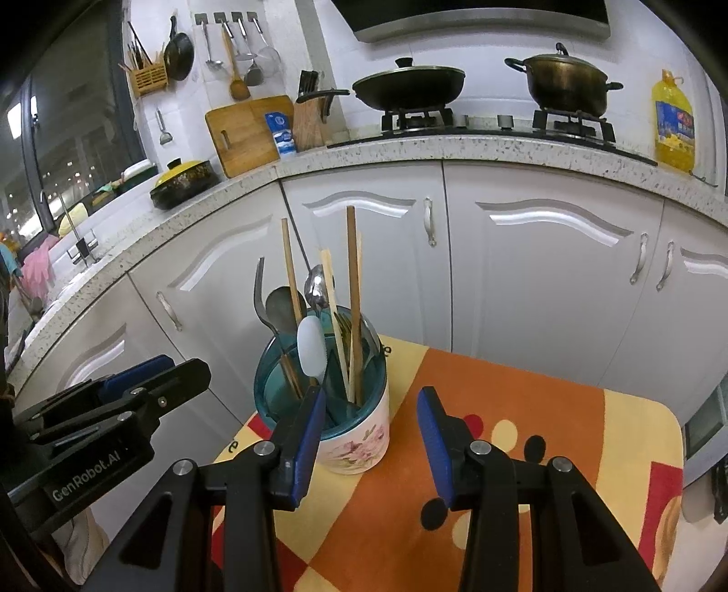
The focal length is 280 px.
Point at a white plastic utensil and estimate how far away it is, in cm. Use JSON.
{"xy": [312, 344], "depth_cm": 25.2}
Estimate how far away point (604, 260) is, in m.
0.38
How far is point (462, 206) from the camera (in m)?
0.49
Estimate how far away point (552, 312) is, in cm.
51.9
